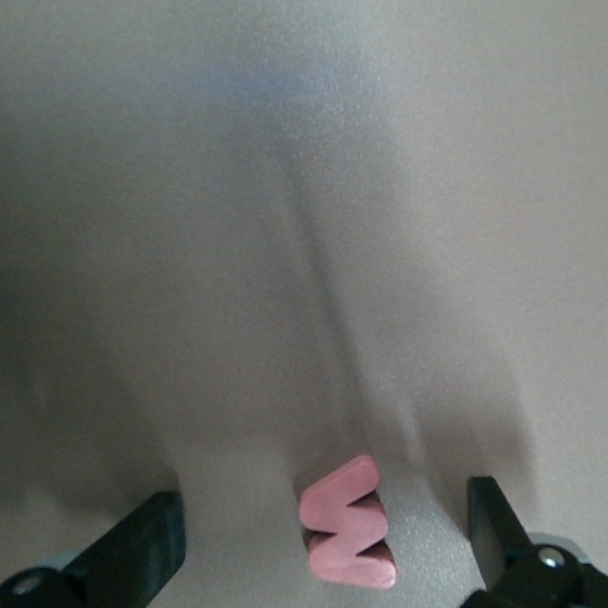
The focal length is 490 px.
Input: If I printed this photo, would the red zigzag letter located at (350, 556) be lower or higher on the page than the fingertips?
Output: lower
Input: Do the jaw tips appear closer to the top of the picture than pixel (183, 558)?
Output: yes
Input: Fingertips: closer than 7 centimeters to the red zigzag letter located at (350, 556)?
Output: yes
